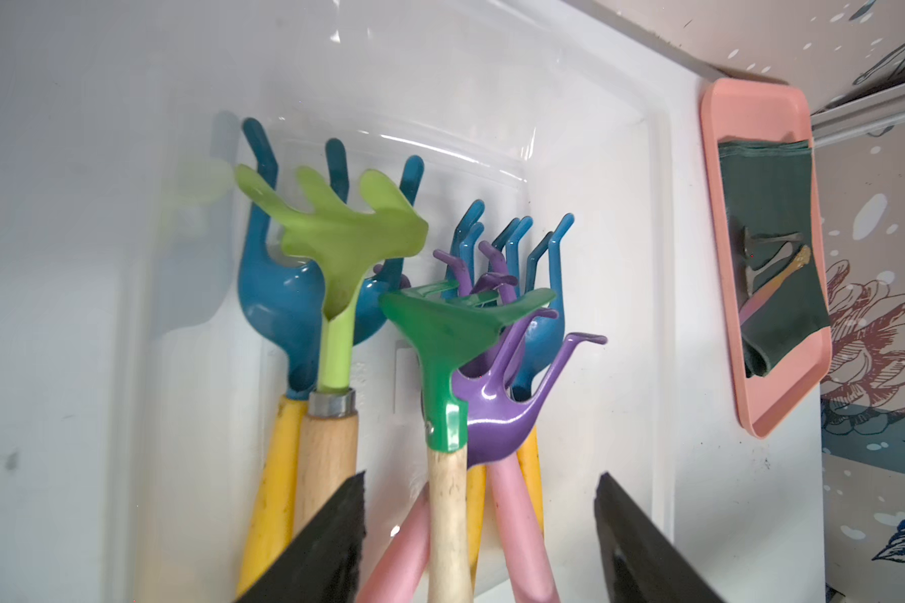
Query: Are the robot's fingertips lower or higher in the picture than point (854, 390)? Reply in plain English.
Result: The robot's fingertips are lower in the picture.
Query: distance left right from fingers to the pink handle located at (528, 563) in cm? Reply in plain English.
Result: About 2.6 cm to the right, I think.
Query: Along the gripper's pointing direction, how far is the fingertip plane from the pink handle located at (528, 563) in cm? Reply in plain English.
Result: Approx. 4.2 cm.
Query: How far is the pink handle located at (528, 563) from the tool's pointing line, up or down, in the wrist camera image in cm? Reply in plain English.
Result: 11.7 cm down relative to the gripper axis.
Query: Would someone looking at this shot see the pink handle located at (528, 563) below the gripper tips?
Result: Yes.
